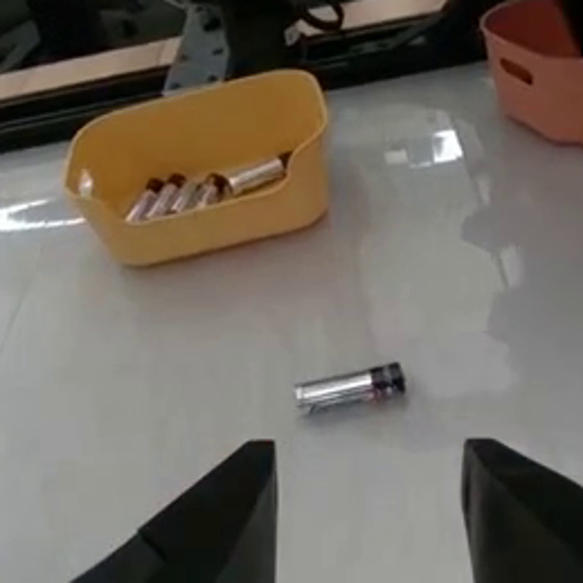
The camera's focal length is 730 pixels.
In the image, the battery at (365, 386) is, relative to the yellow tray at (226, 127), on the right.
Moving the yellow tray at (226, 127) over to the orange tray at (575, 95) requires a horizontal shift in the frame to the right.
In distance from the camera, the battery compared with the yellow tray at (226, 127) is closer.
